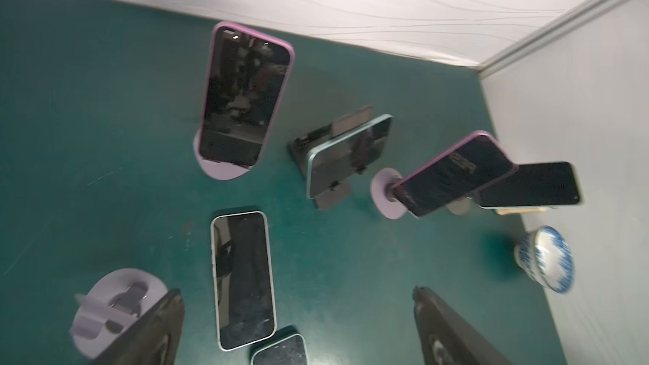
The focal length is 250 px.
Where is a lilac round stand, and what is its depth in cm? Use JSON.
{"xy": [215, 173], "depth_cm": 34.6}
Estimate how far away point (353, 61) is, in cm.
50.0
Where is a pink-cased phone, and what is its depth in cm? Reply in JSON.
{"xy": [246, 98], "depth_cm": 24.9}
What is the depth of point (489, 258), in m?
0.51
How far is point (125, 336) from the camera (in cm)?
6.9
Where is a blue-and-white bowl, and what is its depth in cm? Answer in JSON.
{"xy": [549, 260], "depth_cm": 53.7}
